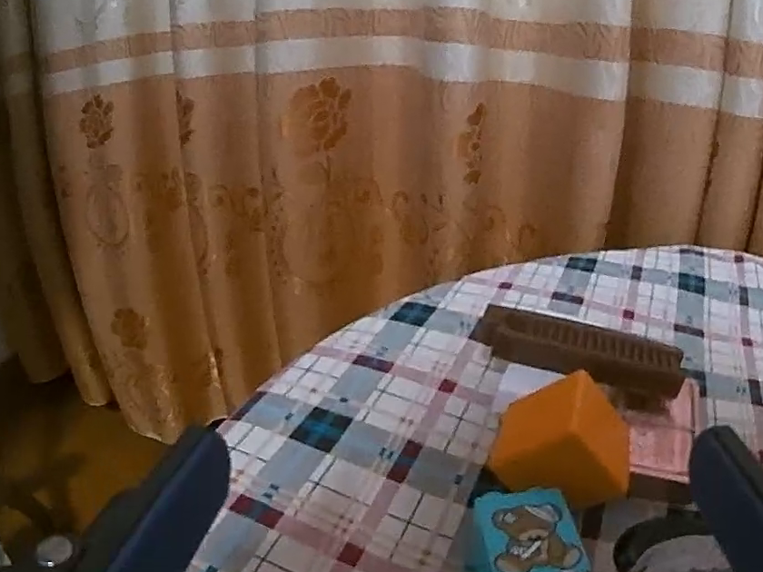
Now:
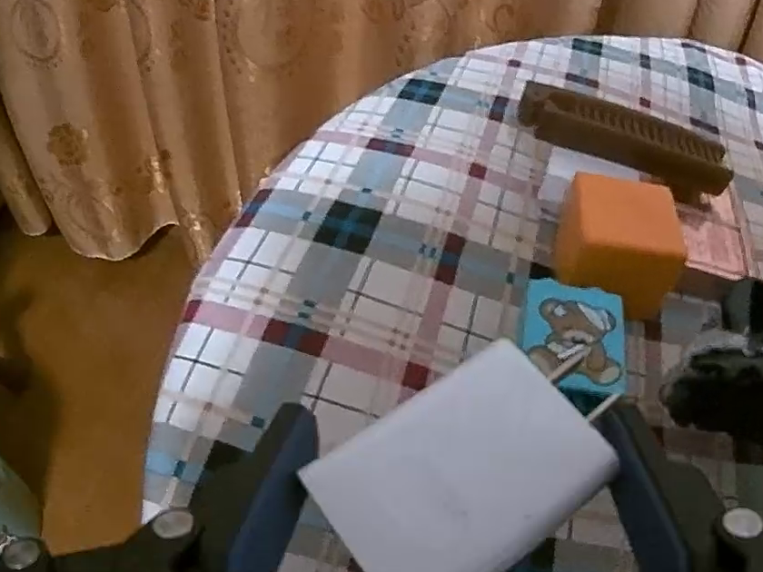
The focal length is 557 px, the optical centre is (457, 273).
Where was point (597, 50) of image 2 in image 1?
[590, 266]
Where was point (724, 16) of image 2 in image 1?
[726, 216]
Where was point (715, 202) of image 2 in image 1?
[672, 406]
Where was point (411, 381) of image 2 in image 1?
[346, 558]
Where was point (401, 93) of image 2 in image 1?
[394, 316]
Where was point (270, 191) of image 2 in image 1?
[264, 393]
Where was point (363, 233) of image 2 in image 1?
[333, 435]
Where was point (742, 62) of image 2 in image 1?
[740, 259]
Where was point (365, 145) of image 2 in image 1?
[352, 361]
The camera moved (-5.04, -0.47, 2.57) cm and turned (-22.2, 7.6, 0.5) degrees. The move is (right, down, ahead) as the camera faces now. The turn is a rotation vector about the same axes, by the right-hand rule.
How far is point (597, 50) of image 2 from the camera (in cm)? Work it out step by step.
Same point in image 1: (590, 266)
Lens distortion: too large to triangulate
Estimated depth ≈ 34.4 cm
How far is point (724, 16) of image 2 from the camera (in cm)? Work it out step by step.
Same point in image 1: (726, 216)
Lens distortion: too large to triangulate
Estimated depth ≈ 40.2 cm
